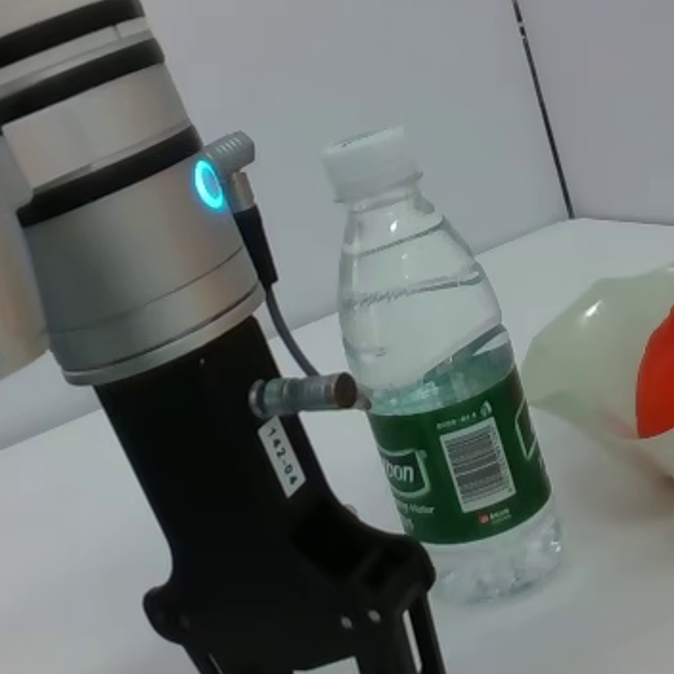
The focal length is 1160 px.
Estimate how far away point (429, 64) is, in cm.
94.0
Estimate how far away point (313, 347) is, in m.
0.856
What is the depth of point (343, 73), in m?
0.918
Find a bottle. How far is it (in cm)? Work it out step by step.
Pixel: (426, 339)
Edge pixels: (361, 137), (506, 593)
Span in pixels = √((506 − 361)² + (593 − 137)²) = 478 px
True span ≈ 17.6 cm
Depth = focal length × true span / span in pixels = 1160 × 17.6 / 478 = 42.7 cm
